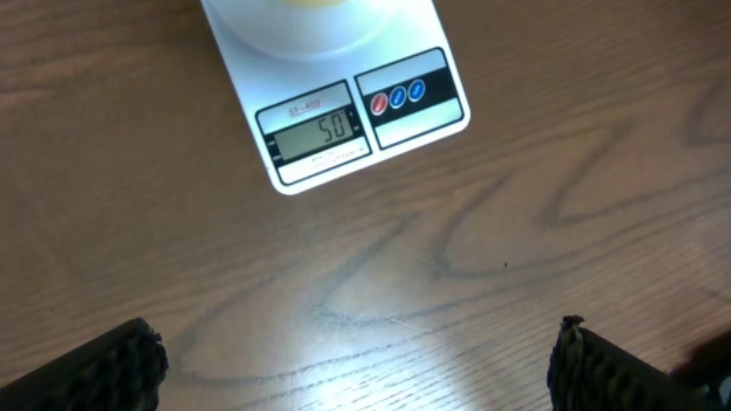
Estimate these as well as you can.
Quick check: how far is the surface at (435, 102) from the surface at (619, 303) in cm? about 21.7 cm
camera to the surface at (435, 102) distance pls
(Unit: cm) about 31.8 cm
What distance separates the surface at (562, 187) from the camera in cm? about 34.8 cm
What depth does the camera see the surface at (206, 13) at in cm? about 29.2 cm
Find the real distance, not the image one, between the surface at (292, 360) and the surface at (45, 160). (Unit: cm) about 22.3 cm
